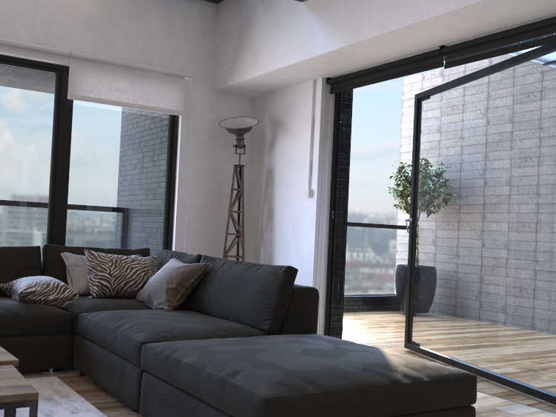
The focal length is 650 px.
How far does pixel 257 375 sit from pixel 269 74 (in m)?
3.14

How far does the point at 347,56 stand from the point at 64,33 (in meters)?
2.14

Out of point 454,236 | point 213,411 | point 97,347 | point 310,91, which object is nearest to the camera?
point 213,411

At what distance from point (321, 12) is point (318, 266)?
6.02 feet

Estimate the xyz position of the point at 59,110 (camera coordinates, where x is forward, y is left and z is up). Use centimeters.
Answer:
(486, 166, 75)

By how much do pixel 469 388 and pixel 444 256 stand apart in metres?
2.38

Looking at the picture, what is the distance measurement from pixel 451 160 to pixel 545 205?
106 centimetres

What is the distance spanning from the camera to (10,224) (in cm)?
469

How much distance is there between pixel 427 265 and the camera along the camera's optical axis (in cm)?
505

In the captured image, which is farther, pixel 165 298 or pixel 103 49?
pixel 103 49

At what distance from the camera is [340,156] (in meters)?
5.06

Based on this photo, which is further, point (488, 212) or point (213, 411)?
point (488, 212)

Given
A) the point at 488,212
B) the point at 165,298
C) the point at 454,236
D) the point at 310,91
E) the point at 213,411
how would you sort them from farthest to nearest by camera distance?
the point at 310,91
the point at 454,236
the point at 488,212
the point at 165,298
the point at 213,411

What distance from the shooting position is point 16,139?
4.72 meters

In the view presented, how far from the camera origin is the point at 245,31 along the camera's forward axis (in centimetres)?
517

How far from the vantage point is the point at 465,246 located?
4.58 metres

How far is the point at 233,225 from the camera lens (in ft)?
17.8

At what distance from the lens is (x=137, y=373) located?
2860 millimetres

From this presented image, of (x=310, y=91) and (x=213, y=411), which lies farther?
(x=310, y=91)

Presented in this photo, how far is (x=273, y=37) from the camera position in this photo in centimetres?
483

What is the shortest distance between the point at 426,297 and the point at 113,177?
8.59ft

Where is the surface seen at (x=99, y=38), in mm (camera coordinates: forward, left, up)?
(4990, 1385, 1320)

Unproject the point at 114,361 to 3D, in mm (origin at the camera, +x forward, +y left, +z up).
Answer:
(3097, 791, -740)
